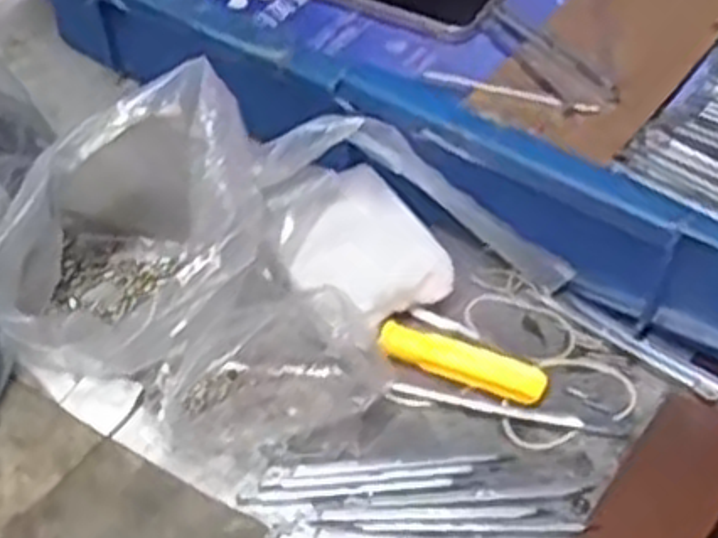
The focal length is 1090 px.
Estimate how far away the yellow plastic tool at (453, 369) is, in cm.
45.7
